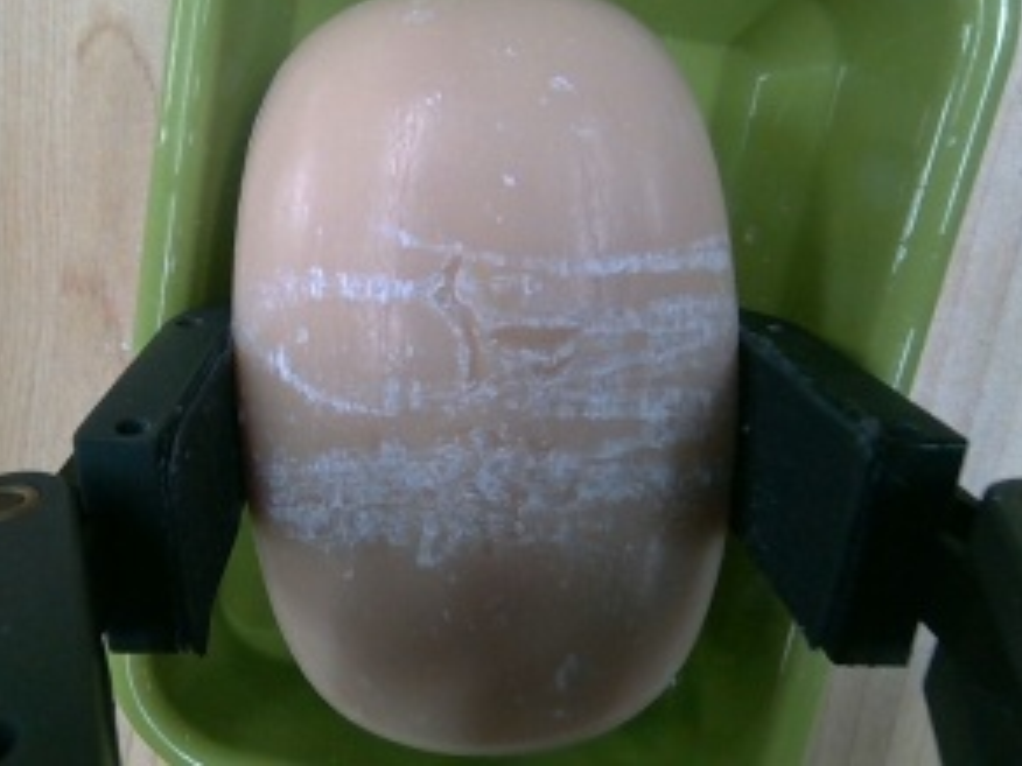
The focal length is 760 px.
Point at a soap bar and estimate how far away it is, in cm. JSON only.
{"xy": [488, 313], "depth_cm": 6.6}
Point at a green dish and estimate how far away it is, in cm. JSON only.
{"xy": [834, 26], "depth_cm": 9.6}
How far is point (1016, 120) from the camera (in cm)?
11.1
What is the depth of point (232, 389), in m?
0.078
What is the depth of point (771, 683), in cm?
9.1
